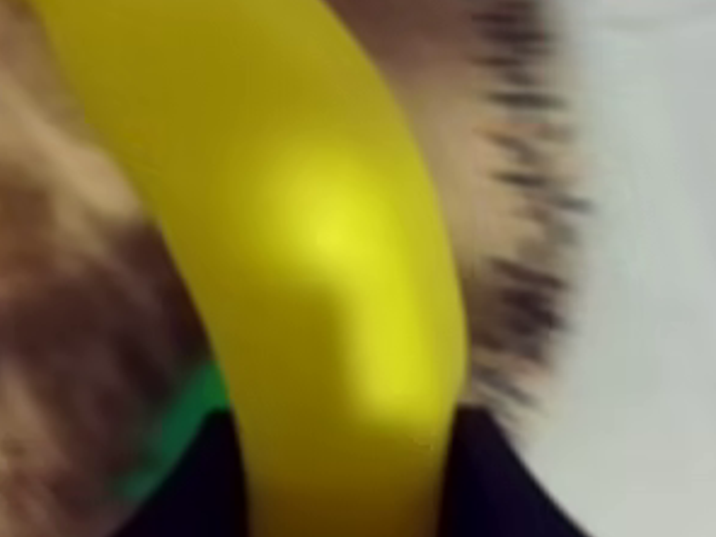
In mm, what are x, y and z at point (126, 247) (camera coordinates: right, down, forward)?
(-65, -6, 260)

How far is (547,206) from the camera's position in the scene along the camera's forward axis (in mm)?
273

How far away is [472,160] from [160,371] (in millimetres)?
108

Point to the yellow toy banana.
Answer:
(293, 250)

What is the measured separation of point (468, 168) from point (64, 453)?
0.469ft

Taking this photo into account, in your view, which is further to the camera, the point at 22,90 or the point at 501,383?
the point at 501,383

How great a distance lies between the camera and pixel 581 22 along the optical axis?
0.284 meters

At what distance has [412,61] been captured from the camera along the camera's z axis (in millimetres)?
267

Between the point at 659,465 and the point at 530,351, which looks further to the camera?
the point at 659,465

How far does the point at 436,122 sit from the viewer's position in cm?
26.8

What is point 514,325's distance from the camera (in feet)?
0.897

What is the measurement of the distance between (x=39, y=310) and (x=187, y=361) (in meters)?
0.045

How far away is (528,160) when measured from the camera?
0.890 feet

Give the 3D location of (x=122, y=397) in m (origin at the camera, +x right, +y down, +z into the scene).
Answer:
(-0.067, 0.037, 0.261)

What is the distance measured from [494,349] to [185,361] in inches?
3.53

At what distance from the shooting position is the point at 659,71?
291 millimetres

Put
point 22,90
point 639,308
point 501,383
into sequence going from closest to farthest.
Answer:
point 22,90, point 501,383, point 639,308

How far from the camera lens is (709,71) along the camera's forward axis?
0.965 feet
